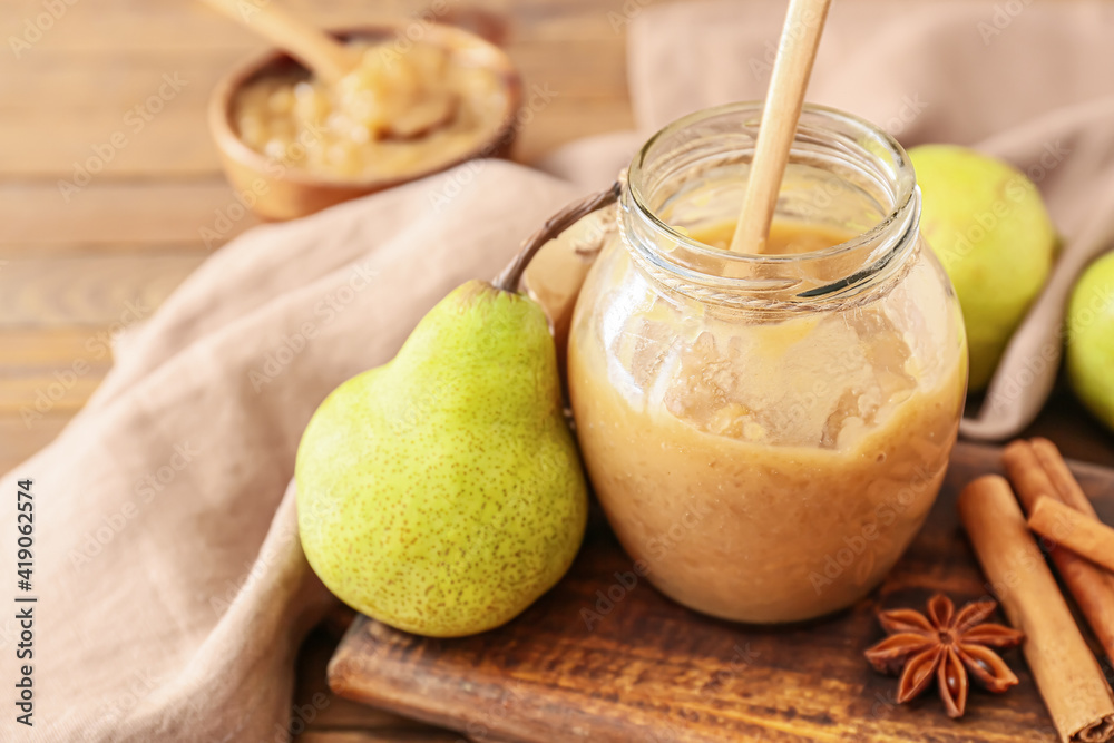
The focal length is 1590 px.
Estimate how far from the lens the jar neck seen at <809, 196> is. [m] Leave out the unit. 0.38
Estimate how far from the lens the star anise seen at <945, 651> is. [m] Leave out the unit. 0.37
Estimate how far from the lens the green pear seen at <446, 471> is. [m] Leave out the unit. 0.36
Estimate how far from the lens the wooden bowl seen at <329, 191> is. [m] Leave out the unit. 0.51
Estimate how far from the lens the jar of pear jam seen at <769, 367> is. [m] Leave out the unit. 0.34
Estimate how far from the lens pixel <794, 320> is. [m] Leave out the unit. 0.34
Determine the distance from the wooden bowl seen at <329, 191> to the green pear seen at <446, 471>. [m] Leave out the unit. 0.17
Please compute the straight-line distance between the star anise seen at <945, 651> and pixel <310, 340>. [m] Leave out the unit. 0.19
